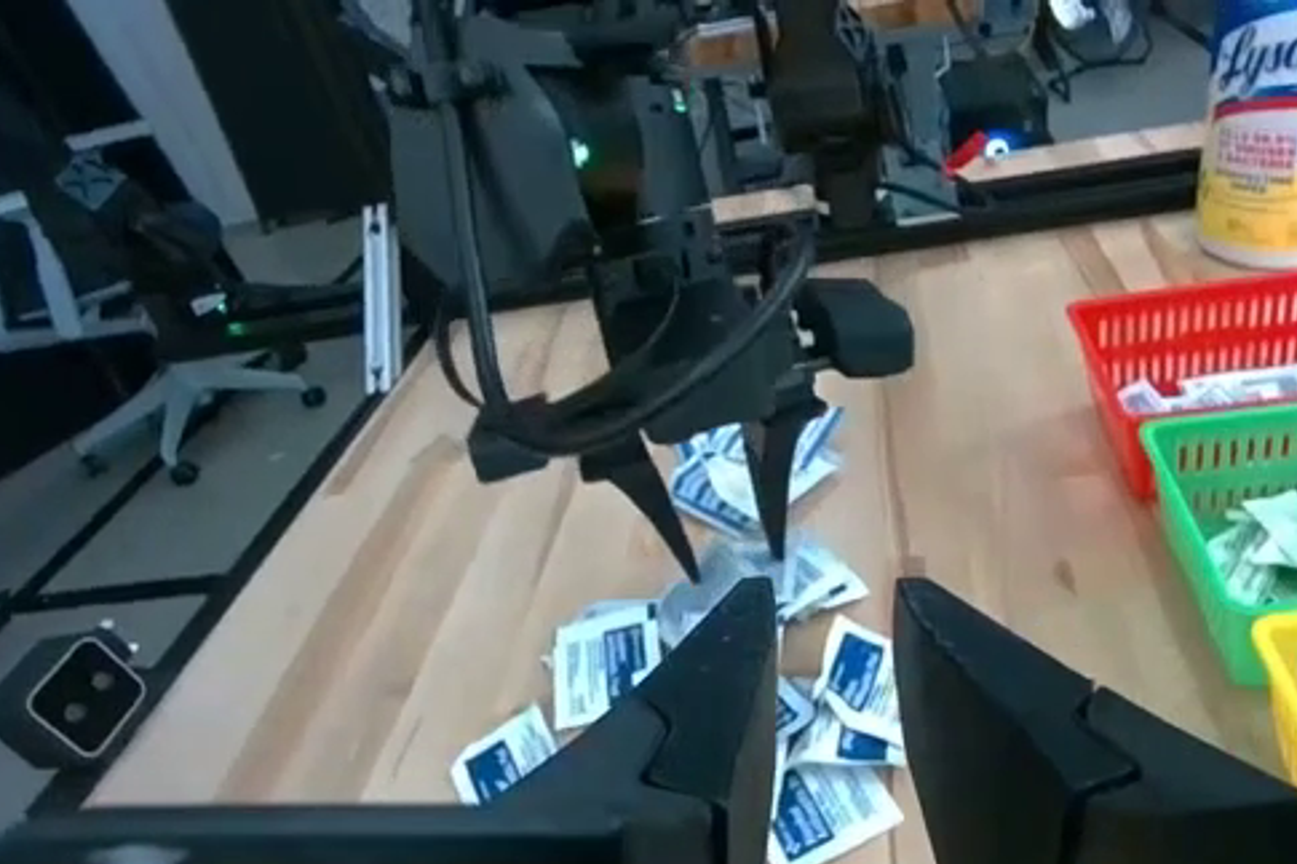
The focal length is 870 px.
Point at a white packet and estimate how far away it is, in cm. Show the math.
Pixel: (488, 766)
Edge pixels: (454, 789), (548, 728)
Size in the image = √((548 - 454)² + (789 - 728)²) = 112 px
Actual size ≈ 4.4 cm
Depth = focal length · actual size / size in the image = 870 · 4.4 / 112 = 34.2 cm
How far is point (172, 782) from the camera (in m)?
0.390
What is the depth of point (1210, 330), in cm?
46.2
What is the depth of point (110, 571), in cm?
213.5
